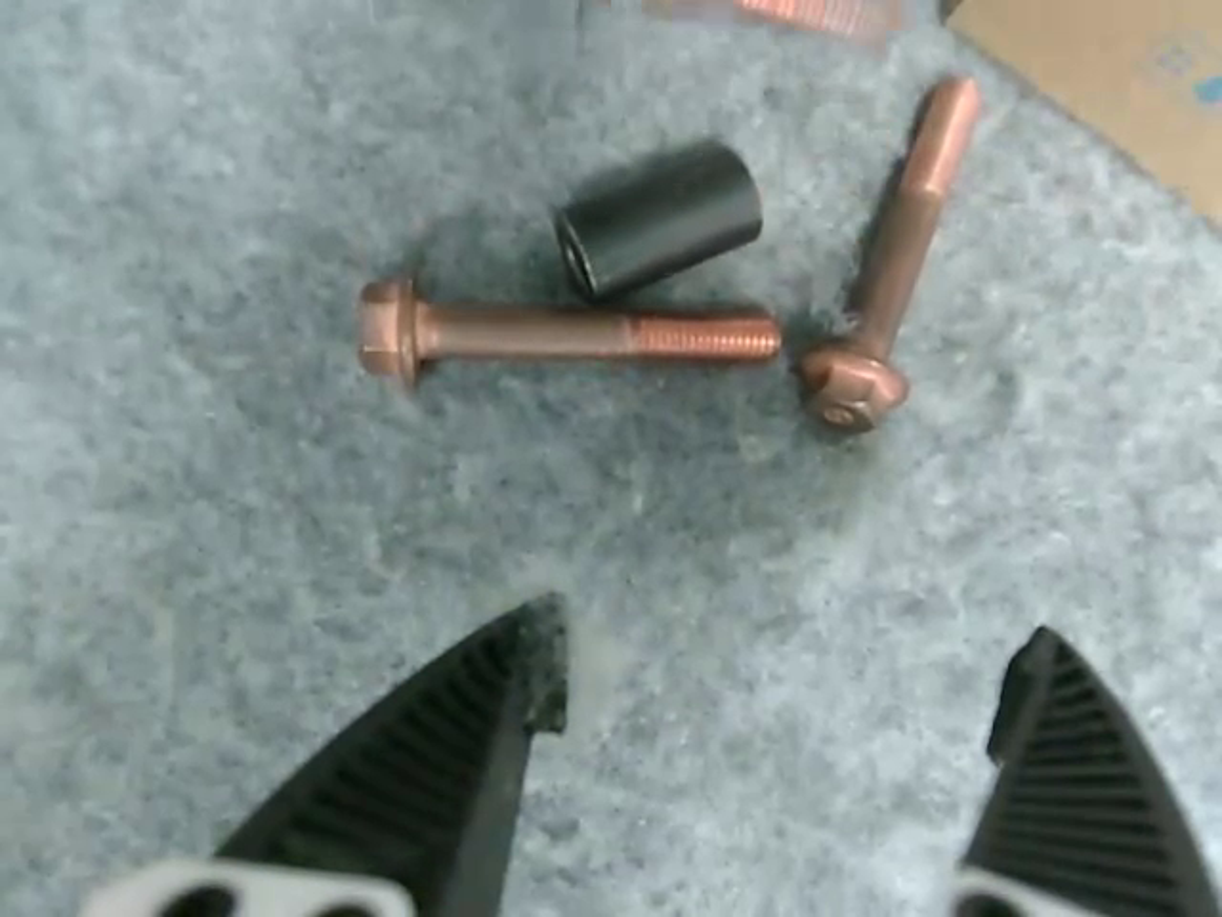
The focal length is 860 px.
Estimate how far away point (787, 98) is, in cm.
17.2
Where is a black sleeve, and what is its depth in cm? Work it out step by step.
Position in the image: (659, 214)
Endpoints: (562, 255), (753, 178)
Apparent span = sqrt((753 - 562)^2 + (255 - 178)^2) = 206 px
True span: about 3.7 cm
Depth = focal length * true span / apparent span = 860 * 3.7 / 206 = 15.4 cm
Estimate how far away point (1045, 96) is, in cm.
17.8
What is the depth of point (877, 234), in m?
0.17
